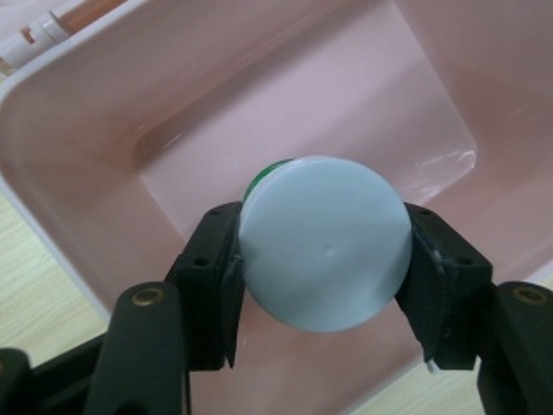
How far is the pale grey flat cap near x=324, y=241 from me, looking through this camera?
8.5 cm
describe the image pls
A black two-finger gripper holds a round white-topped item with a bit of green showing, over an empty-looking pink plastic bin on a light wood-grain surface.
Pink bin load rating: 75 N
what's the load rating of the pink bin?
75 N
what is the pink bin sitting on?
The pink bin is on a light wood-grain surface.
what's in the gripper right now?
A round object with a white top
